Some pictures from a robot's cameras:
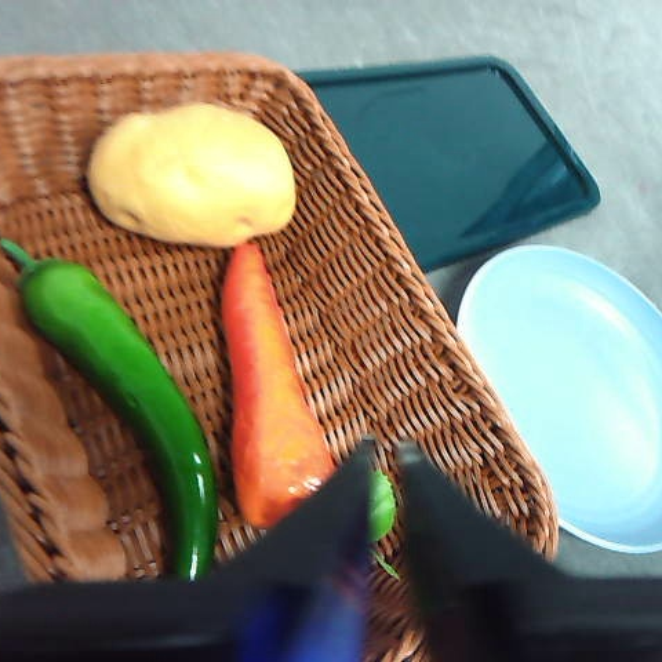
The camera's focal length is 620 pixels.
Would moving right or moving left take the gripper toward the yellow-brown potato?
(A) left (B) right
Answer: A
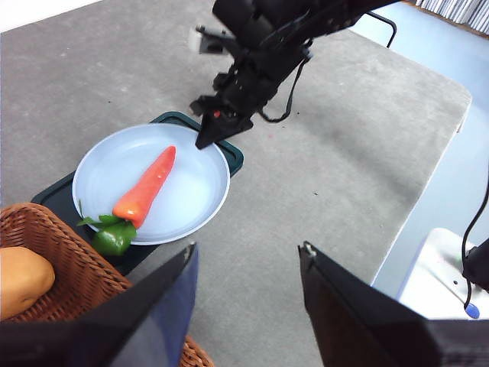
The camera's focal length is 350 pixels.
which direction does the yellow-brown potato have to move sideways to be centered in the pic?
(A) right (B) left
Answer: A
